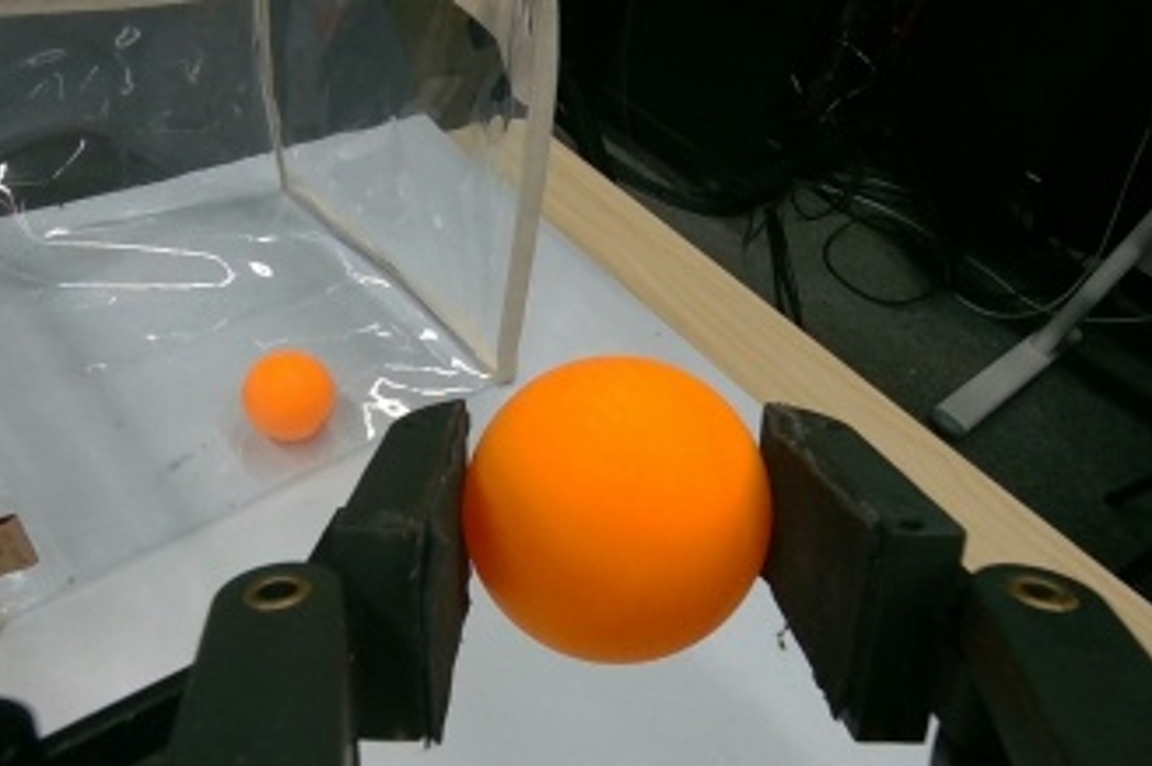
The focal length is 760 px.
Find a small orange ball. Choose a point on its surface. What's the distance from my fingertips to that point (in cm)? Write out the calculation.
Where the fingertips would meet: at (612, 462), depth ≈ 11.2 cm
Small orange ball: at (288, 383), depth ≈ 32.9 cm
Forward = object depth − fingertip depth = 32.9 − 11.2 = 21.7 cm
Right of the fingertips ≈ -12.2 cm
Down from the fingertips ≈ -2.2 cm
Straight-line distance = √(forward² + right² + down²) = √(21.7² + (-12.2)² + (-2.2)²) = 25.0 cm
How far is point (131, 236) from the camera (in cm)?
41.5
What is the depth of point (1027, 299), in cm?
159.2
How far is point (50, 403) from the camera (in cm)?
34.4
